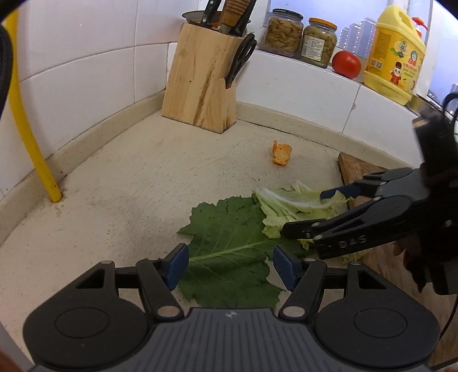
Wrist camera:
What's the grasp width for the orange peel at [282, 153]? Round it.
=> 3 cm.
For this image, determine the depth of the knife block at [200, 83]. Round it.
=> 36 cm.
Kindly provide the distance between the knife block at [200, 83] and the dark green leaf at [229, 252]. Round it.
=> 31 cm.
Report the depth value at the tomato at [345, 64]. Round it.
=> 35 cm.
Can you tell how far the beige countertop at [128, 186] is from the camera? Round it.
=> 27 cm.
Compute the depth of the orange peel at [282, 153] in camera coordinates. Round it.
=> 36 cm.
